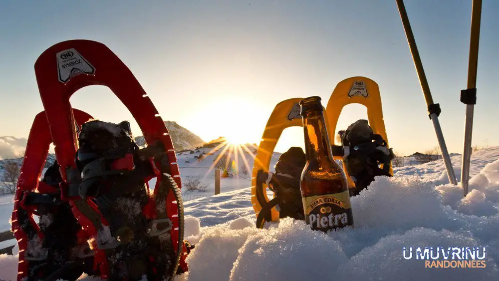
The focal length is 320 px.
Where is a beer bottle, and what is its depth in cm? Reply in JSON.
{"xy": [322, 174], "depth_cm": 48.4}
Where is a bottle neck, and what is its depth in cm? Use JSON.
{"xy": [317, 141], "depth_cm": 52.0}
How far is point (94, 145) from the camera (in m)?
0.444
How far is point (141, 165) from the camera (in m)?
0.469
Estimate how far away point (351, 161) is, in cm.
63.2
